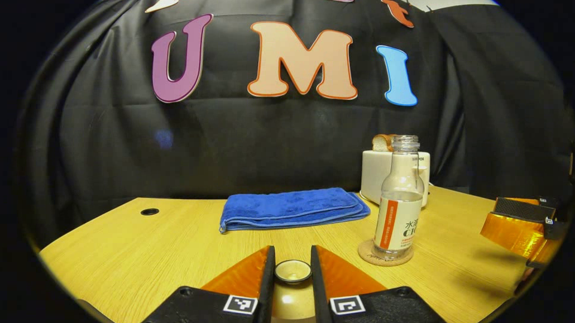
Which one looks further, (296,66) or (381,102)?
(381,102)

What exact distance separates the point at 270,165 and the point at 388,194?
394 millimetres

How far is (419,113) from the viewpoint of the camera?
576mm

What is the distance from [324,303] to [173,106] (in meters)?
0.614

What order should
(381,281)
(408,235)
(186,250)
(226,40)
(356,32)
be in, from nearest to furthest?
1. (381,281)
2. (408,235)
3. (186,250)
4. (226,40)
5. (356,32)

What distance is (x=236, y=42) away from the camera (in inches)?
18.36

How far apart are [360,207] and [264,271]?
361 mm

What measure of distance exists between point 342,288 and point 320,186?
0.516 metres

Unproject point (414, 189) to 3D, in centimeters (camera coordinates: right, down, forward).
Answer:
(15.0, 3.7, 18.9)

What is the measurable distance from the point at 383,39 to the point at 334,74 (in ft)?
1.080

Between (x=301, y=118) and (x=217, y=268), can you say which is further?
(x=301, y=118)

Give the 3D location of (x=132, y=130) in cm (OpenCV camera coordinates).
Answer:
(-50.3, -11.9, 46.5)

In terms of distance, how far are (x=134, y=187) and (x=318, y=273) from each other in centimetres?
66.2

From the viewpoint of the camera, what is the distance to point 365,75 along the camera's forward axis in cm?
54.3

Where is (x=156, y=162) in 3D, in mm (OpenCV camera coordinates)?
(-413, 3, 501)

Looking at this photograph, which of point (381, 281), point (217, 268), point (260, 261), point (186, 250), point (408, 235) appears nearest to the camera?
point (260, 261)

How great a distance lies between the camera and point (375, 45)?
0.533 meters

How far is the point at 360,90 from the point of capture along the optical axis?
0.550m

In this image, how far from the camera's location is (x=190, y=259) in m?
0.224

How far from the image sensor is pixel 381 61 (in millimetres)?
543

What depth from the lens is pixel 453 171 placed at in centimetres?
55.9

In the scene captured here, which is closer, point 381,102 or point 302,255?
point 302,255

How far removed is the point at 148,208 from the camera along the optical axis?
0.422m
